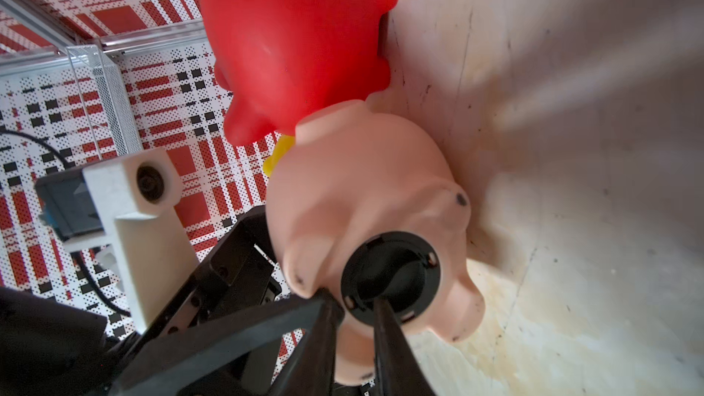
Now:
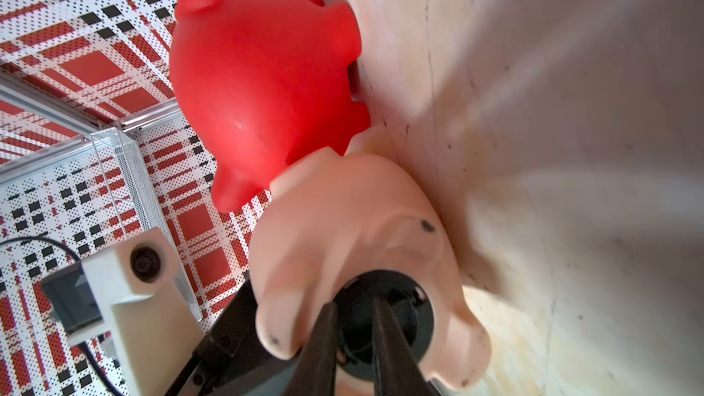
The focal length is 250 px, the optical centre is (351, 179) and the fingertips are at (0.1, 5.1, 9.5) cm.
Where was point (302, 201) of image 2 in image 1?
[333, 151]
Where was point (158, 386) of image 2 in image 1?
[156, 302]
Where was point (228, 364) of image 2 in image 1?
[224, 291]
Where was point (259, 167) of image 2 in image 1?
[281, 104]
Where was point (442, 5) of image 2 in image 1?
out of view
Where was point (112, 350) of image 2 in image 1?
[112, 263]
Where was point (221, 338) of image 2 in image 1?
[220, 268]
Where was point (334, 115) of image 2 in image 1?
[361, 67]
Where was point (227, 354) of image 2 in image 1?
[225, 283]
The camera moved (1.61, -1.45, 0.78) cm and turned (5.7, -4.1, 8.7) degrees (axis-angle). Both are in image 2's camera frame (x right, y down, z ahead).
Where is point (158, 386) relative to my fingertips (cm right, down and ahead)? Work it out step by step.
In image 1: (156, 302)
Lens distortion: small, but non-square pixels can throw off triangulation
Depth ≈ 13.2 cm
Right of the camera ≈ -10.3 cm
Down from the camera ≈ 10.3 cm
From the fingertips = (right, down, depth) − fingertips = (-10.3, 10.3, 13.2) − (0.1, 5.1, 9.5) = (-10.4, 5.2, 3.7) cm
Between the fingers? no
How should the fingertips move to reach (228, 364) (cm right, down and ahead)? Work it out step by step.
In image 1: (224, 291)
Lens distortion: small, but non-square pixels can throw off triangulation
Depth ≈ 15.4 cm
Right of the camera ≈ -7.7 cm
Down from the camera ≈ 10.7 cm
From the fingertips = (right, down, depth) − fingertips = (-7.7, 10.7, 15.4) − (0.1, 5.1, 9.5) = (-7.8, 5.6, 5.9) cm
Between the fingers? no
